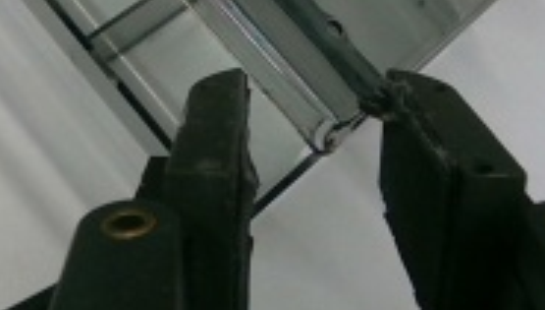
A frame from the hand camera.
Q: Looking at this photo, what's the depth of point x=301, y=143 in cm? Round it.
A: 20
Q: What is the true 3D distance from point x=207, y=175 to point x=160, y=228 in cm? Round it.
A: 1
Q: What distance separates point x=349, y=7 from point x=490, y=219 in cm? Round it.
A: 14
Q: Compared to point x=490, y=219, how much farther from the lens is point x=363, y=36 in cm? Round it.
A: 13
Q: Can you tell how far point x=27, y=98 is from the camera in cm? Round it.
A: 18
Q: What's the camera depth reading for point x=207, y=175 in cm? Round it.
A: 8
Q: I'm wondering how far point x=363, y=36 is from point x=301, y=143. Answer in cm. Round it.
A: 4
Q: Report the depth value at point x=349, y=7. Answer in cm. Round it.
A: 21
